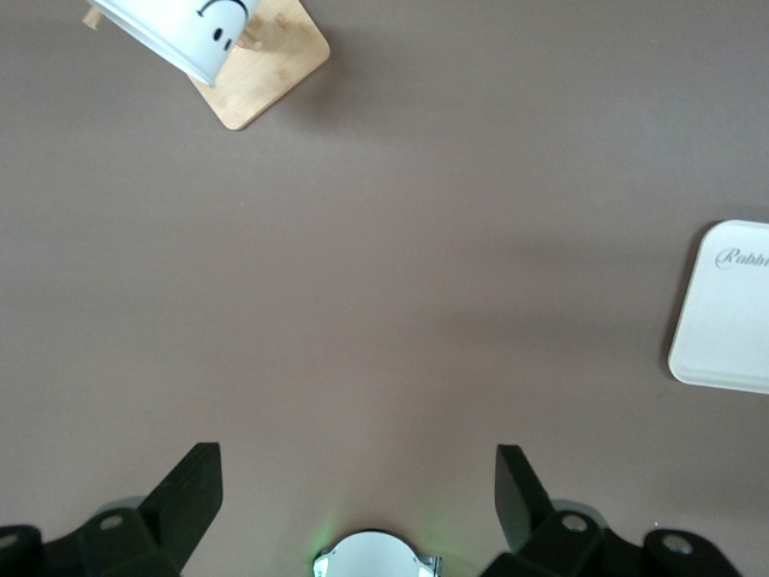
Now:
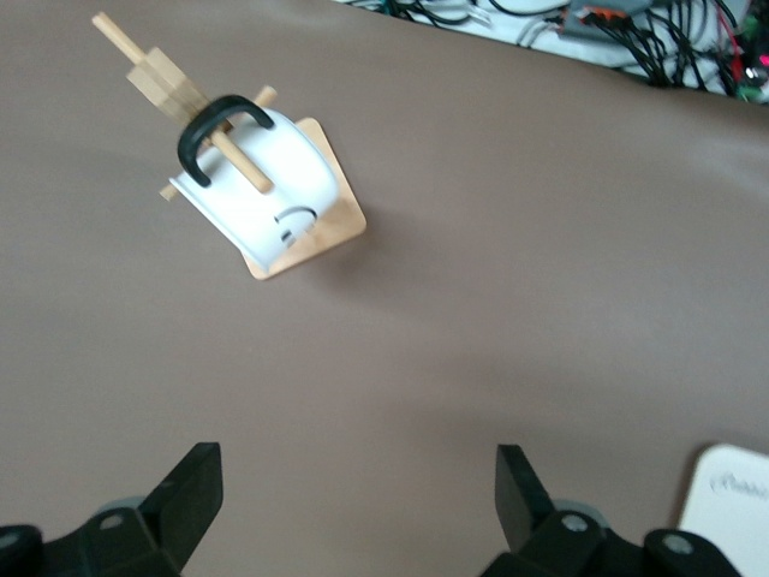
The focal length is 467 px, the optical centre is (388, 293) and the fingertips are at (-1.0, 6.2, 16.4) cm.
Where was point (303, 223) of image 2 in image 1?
[233, 18]
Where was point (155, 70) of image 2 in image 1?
out of view
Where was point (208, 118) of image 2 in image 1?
out of view
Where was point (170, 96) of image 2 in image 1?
out of view
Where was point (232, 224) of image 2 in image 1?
[152, 24]
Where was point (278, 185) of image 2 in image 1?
out of view
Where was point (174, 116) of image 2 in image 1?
out of view
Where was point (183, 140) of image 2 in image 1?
out of view
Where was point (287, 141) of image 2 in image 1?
out of view
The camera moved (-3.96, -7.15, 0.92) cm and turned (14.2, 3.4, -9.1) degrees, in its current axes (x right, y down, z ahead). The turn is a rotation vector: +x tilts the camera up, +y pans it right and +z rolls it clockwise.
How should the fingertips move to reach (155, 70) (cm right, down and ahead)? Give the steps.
In image 1: out of view, so can't triangulate
Depth by eye ≈ 26.3 cm
Right of the camera ≈ -13.3 cm
Down from the camera ≈ -12.7 cm
Offset = (right, down, depth) - fingertips = (-13.3, -12.7, 26.3) - (-1.0, 6.2, 16.4) = (-12.3, -18.9, 9.9) cm
Would closing now pinch that exact spot? no
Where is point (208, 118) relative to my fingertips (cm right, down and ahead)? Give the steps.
In image 1: out of view, so can't triangulate
Depth by eye ≈ 27.6 cm
Right of the camera = (x - centre x) * depth / focal length = (208 - 388) * 27.6 / 467 = -10.6 cm
Down from the camera = (y - centre y) * depth / focal length = (118 - 293) * 27.6 / 467 = -10.3 cm
Offset = (right, down, depth) - fingertips = (-10.6, -10.3, 27.6) - (-1.0, 6.2, 16.4) = (-9.6, -16.5, 11.2) cm
Would closing now pinch that exact spot? no
